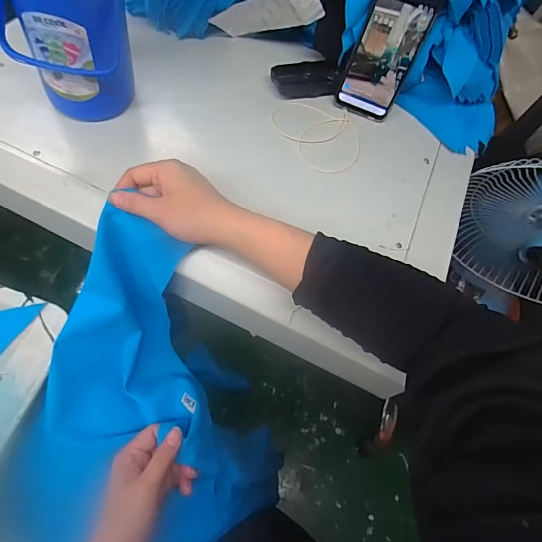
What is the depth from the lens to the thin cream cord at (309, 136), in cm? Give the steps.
Opposite edges: (271, 124), (354, 124)
Real span across the view: about 11.0 cm
Span in the image = 354 - 271 = 83 px
Focal length: about 390 px
Depth = focal length * real span / span in the image = 390 * 11.0 / 83 = 51.7 cm
